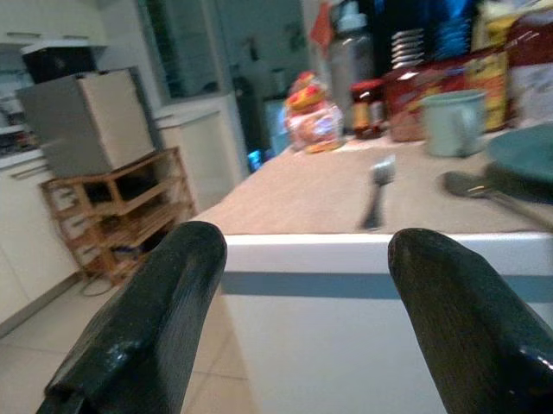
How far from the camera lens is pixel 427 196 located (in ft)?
1.24

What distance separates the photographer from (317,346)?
403 mm

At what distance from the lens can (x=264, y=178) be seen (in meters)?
0.55

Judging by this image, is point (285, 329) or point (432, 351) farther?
point (285, 329)

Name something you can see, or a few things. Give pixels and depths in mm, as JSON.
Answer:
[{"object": "pale green mug", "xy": [451, 120], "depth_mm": 463}, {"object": "white desk", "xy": [345, 260], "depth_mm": 328}]

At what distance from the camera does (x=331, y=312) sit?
1.237 feet

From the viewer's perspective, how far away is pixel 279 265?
350 millimetres

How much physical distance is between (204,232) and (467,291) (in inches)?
2.41

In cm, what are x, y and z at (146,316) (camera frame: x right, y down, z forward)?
(-2.2, 1.9, 6.0)

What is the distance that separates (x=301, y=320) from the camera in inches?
15.50

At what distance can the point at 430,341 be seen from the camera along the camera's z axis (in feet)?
0.27

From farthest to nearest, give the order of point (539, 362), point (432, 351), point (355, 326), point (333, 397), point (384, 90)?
point (384, 90), point (333, 397), point (355, 326), point (432, 351), point (539, 362)

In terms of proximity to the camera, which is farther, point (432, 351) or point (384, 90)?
point (384, 90)

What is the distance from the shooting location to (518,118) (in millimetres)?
546

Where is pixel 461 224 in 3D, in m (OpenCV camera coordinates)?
(0.160, 0.015, 0.307)

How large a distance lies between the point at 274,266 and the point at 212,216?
12.2cm

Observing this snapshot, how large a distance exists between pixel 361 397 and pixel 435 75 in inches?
19.12

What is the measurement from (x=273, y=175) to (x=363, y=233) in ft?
0.86
